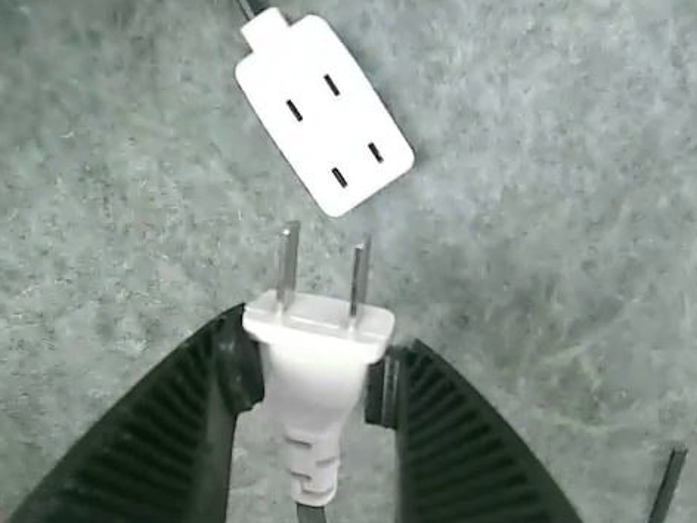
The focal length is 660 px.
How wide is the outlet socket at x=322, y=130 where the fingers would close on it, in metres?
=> Looks like 0.030 m.
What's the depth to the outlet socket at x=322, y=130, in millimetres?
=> It's roughly 177 mm from the lens.
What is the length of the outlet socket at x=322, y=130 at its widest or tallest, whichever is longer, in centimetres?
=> About 5.5 cm, I think.
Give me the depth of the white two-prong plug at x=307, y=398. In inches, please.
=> Depth: 4.9 in.
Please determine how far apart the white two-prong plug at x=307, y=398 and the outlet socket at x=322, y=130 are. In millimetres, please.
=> roughly 79 mm
